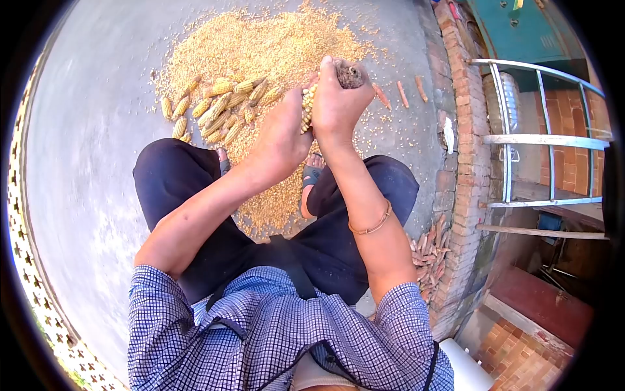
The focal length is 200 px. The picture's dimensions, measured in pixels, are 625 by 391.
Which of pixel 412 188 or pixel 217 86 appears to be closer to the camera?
pixel 412 188

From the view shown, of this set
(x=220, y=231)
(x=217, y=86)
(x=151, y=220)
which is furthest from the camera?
(x=217, y=86)

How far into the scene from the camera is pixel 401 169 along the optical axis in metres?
0.31

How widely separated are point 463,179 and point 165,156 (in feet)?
3.93

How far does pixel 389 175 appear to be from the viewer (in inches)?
12.08

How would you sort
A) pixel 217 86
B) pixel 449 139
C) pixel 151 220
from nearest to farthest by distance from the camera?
pixel 151 220
pixel 217 86
pixel 449 139

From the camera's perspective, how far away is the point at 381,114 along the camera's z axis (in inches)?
30.61

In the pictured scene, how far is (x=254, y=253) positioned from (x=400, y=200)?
0.31 meters

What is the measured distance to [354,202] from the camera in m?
0.27

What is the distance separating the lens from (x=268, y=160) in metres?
0.22

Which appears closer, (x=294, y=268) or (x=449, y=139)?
(x=294, y=268)

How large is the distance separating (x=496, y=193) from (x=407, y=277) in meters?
1.16

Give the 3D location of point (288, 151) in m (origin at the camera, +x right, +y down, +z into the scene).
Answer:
(-0.028, -0.047, 0.222)

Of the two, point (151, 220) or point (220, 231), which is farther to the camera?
point (220, 231)

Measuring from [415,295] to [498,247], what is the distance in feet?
4.68

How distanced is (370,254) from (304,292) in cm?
14.6

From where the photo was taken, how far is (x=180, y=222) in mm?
208

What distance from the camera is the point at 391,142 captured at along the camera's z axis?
812 millimetres

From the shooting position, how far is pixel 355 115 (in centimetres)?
22.3

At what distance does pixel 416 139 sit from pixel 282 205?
2.230 ft

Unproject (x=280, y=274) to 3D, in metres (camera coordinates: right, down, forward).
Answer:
(-0.061, 0.151, 0.350)

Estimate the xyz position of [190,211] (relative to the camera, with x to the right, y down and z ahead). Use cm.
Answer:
(-14.9, 2.1, 21.0)

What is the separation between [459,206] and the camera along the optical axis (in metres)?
0.90
